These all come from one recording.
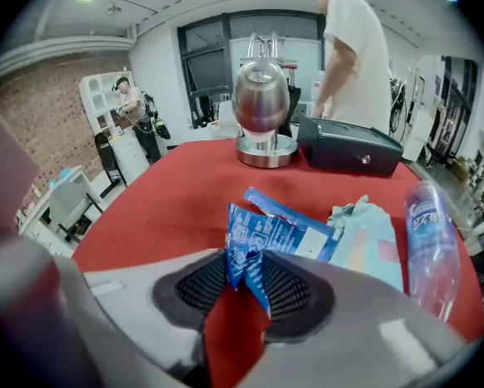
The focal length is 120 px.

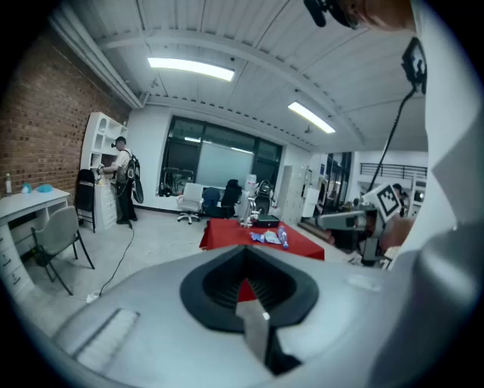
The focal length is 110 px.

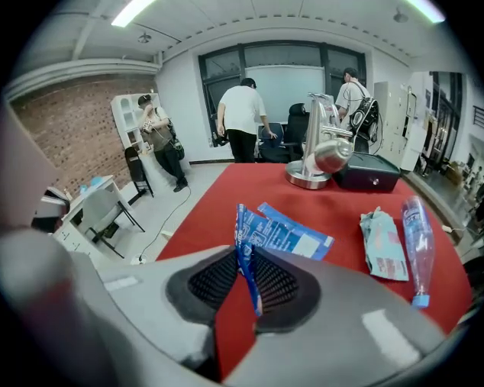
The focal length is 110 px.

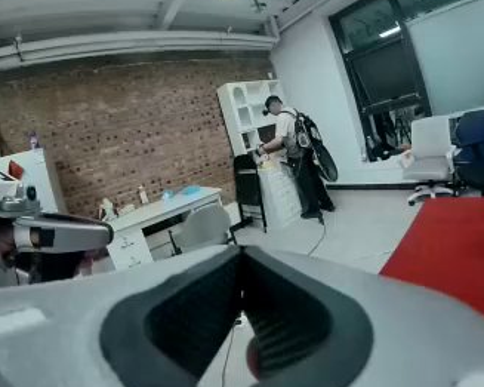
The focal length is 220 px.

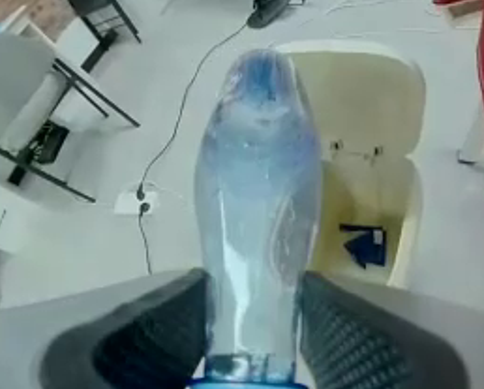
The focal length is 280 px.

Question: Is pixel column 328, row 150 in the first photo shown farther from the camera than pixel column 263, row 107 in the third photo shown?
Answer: Nope

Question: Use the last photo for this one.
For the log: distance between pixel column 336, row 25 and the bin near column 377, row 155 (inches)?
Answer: 37.4 in

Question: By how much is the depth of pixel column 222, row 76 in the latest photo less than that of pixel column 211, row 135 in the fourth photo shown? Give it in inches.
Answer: 62.0 in

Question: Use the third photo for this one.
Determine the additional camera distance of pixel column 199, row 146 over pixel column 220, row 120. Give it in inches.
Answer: 49.2 in

